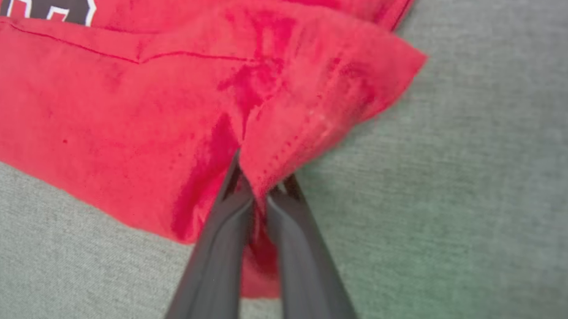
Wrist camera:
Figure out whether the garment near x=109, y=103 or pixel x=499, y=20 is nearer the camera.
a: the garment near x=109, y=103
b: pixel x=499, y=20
b
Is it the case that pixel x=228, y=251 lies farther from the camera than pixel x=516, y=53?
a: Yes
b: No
b
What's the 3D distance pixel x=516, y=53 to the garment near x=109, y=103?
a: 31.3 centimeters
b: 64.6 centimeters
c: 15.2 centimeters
c
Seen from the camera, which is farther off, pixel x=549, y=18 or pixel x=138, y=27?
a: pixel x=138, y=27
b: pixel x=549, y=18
a
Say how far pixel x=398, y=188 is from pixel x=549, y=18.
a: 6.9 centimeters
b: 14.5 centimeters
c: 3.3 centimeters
a
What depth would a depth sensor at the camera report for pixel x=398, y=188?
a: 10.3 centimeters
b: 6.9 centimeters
a
